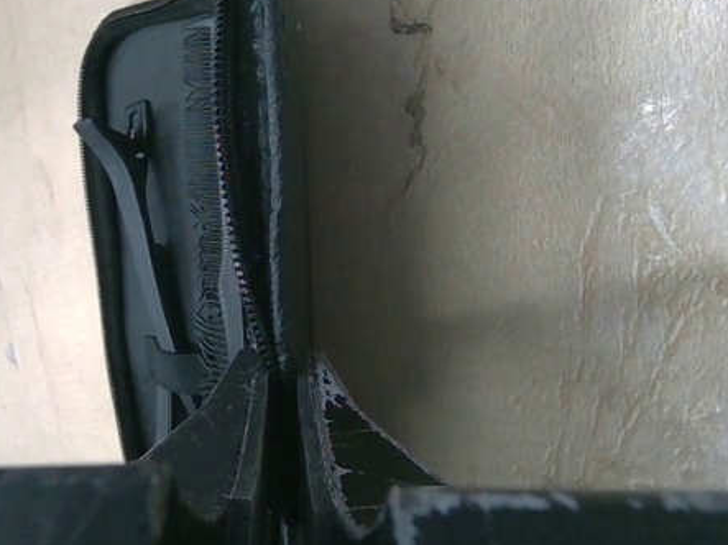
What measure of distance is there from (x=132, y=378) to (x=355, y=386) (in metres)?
0.109

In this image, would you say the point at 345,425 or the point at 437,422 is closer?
the point at 345,425

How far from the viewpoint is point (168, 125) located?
0.236m

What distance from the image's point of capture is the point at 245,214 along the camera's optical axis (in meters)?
0.135

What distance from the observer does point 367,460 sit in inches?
3.49

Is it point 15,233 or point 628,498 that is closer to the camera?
point 628,498

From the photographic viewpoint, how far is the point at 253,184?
13.6 cm

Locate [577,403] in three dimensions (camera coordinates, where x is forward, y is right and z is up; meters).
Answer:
(0.168, 0.048, -0.029)

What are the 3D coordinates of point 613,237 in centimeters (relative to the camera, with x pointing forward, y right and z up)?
(15.3, 5.1, 0.7)

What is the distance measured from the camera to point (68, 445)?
1.250 ft

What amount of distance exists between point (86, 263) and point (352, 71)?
18.6 cm

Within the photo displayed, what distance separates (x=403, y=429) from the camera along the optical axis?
0.678ft

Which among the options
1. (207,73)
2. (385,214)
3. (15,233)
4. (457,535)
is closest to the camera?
(457,535)

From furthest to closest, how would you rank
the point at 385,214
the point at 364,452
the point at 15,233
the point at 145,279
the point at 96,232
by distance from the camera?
the point at 15,233 > the point at 96,232 > the point at 145,279 > the point at 385,214 > the point at 364,452

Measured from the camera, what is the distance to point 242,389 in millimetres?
115

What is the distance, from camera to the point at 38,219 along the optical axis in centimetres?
34.4

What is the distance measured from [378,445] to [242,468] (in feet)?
0.062

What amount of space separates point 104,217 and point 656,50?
7.87 inches

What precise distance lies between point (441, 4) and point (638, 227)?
6.8cm

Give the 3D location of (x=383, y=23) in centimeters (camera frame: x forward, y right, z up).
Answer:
(17.9, 0.5, 6.3)

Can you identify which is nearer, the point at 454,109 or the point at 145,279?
the point at 454,109

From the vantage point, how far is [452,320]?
0.186 metres

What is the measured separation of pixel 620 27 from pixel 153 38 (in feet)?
0.505
